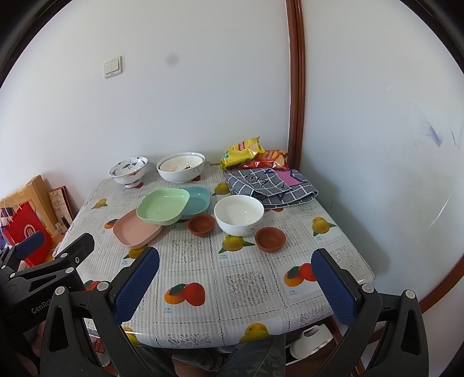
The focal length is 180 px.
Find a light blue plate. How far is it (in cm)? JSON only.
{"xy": [199, 202], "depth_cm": 55.4}
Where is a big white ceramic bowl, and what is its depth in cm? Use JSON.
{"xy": [239, 214], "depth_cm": 47.9}
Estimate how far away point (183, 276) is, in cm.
34.3
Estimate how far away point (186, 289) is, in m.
0.32
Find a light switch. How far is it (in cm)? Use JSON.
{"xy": [108, 72], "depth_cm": 46.5}
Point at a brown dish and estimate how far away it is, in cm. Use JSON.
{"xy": [269, 238], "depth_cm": 41.3}
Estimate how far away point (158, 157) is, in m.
0.76
